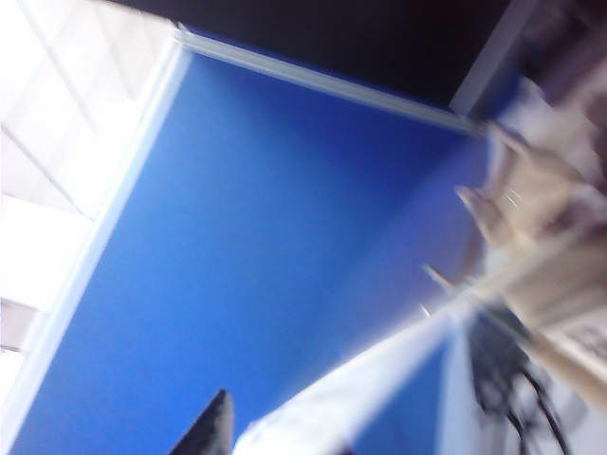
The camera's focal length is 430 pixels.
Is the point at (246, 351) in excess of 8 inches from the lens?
yes
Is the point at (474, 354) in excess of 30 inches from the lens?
no
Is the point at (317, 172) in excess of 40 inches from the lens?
no
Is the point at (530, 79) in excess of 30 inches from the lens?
no
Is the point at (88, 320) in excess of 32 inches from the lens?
no
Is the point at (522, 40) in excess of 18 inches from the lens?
no
